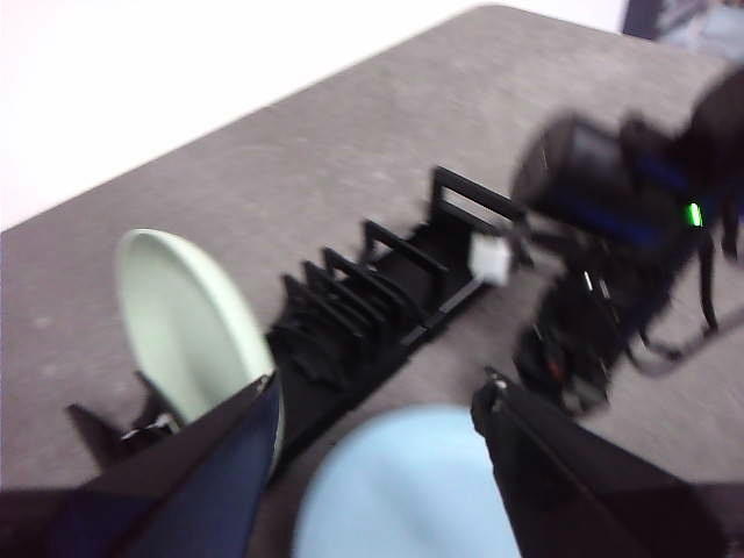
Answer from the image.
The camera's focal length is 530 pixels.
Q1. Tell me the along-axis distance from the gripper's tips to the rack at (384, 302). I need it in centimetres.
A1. 30.1 centimetres along the approach axis.

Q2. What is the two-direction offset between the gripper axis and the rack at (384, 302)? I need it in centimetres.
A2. It's 0.3 centimetres right and 10.5 centimetres down in the gripper's frame.

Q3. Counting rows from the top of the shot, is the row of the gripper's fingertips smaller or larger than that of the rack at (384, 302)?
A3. The row number is larger for the gripper's fingertips.

